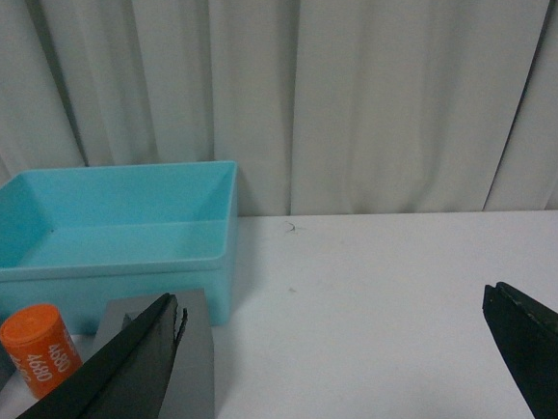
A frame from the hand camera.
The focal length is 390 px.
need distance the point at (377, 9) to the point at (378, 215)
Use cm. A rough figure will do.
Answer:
They're about 30 cm apart.
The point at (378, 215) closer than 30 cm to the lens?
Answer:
No
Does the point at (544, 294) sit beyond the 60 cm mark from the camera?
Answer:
No
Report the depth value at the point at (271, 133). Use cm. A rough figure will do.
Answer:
Roughly 55 cm.
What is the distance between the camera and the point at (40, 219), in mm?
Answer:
585 mm from the camera.
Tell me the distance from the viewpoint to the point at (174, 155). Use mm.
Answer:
Close to 566 mm.
